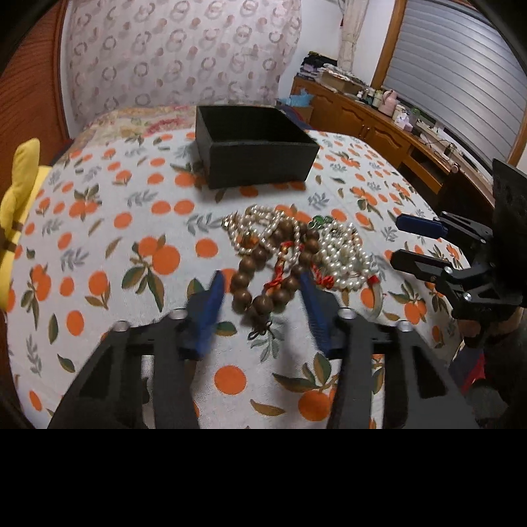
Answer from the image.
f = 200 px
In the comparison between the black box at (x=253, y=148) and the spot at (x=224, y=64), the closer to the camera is the black box at (x=253, y=148).
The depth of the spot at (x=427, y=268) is 11 centimetres.
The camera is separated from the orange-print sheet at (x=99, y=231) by 15 centimetres.
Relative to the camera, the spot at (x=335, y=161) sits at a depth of 33 centimetres.
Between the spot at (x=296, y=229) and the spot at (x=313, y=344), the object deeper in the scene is the spot at (x=296, y=229).
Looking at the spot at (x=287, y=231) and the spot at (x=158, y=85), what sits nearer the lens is the spot at (x=287, y=231).
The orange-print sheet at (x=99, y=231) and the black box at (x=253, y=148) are 18 centimetres apart.
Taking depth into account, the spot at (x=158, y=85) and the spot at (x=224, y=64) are 67 centimetres apart.
